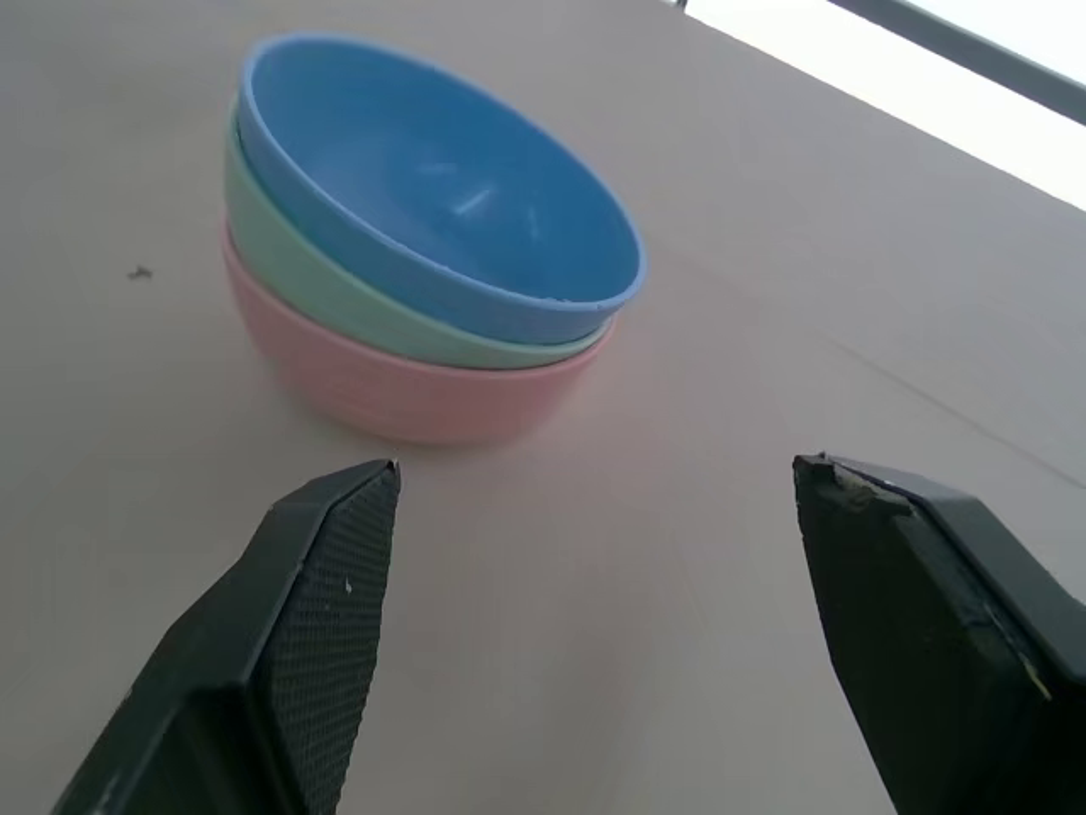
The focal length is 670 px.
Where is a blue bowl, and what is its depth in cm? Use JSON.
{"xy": [425, 185], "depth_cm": 26.8}
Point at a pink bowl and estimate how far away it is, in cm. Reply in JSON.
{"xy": [386, 394], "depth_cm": 20.1}
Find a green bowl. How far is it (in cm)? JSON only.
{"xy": [277, 253], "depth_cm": 18.3}
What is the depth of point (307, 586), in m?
0.066
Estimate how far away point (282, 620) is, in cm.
6.2
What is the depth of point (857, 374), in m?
0.366
